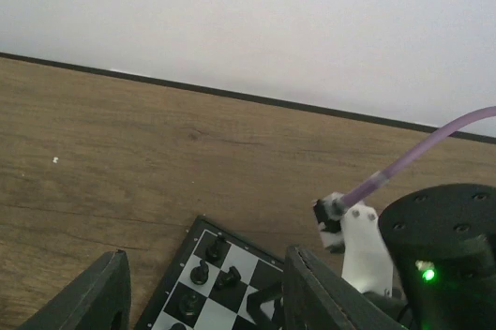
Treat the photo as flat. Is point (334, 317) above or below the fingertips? Below.
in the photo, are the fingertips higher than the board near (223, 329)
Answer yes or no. Yes.
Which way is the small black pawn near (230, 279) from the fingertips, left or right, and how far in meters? Right 0.024 meters.
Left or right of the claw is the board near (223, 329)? Right.
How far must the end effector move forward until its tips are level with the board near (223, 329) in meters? Approximately 0.157 meters.
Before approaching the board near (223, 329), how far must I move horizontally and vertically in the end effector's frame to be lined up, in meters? Right 0.016 meters; down 0.227 meters.
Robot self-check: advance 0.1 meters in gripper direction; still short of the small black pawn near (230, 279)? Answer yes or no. Yes.
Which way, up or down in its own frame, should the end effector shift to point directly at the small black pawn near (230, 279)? Down.
